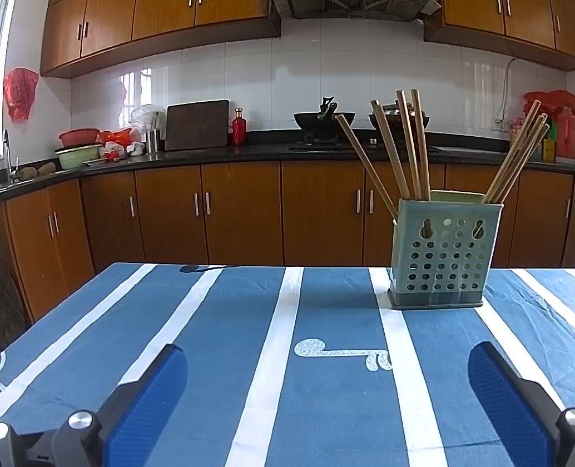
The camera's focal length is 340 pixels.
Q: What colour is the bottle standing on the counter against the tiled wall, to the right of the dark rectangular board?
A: Red
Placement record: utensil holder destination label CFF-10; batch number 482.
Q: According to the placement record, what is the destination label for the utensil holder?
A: The destination label for the utensil holder is CFF-10.
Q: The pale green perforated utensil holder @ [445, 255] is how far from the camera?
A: 37 centimetres
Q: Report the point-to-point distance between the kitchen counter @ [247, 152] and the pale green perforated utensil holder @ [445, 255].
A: 129 centimetres
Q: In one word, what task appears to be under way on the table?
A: Sorting
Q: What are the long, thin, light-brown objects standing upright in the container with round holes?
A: Wooden chopsticks
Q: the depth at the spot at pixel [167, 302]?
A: 43 centimetres
